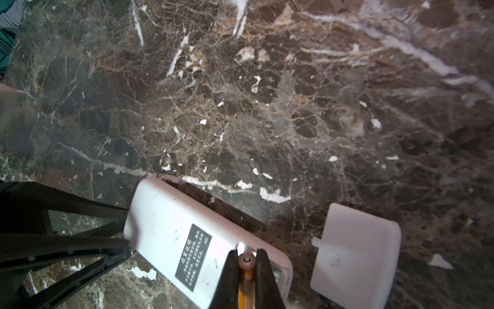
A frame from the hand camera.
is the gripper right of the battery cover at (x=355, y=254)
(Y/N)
N
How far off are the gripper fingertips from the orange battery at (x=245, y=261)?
about 1cm
